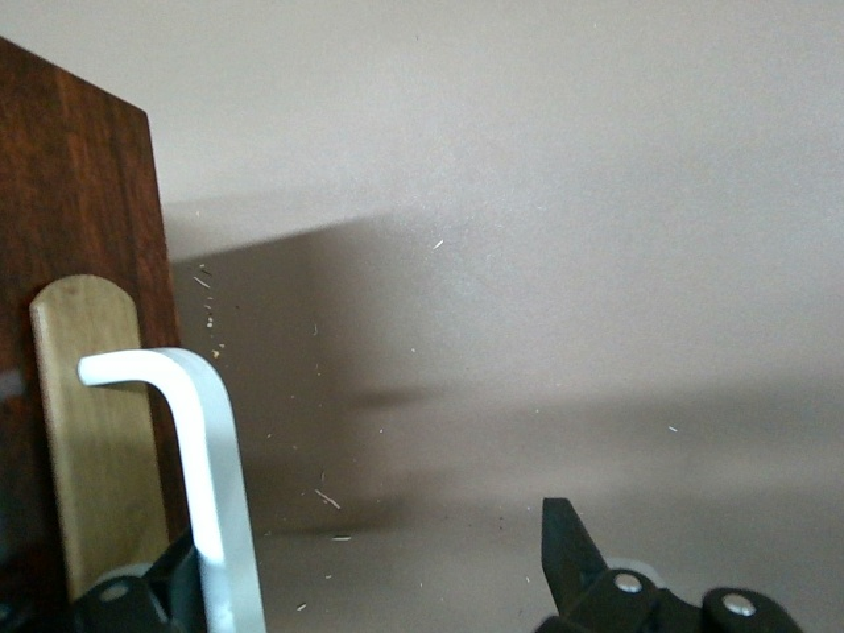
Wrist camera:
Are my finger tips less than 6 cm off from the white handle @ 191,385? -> no
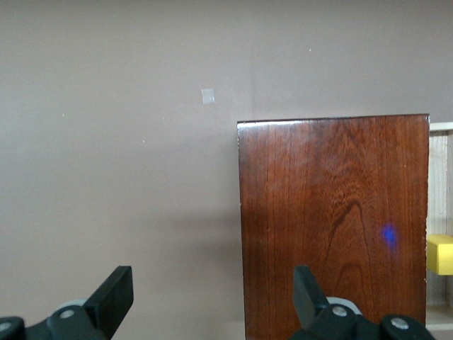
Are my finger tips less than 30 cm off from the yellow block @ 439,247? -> no
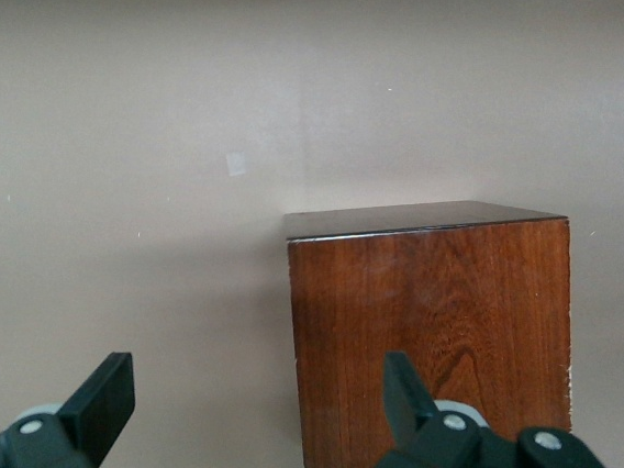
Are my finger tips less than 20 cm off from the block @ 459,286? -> no
